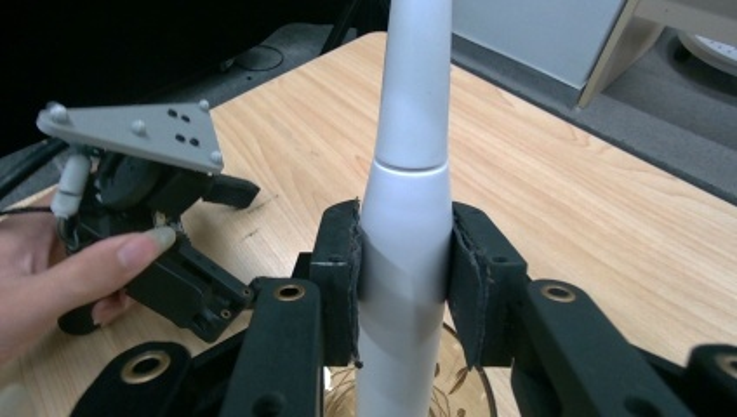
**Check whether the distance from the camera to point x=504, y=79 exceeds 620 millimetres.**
Yep.

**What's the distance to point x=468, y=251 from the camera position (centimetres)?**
8 centimetres.

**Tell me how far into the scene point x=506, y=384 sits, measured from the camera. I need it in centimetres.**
23 centimetres.

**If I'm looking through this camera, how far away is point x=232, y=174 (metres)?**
0.34 metres.

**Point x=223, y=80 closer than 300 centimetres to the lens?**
Yep.

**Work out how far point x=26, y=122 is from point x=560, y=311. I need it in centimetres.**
150 centimetres.

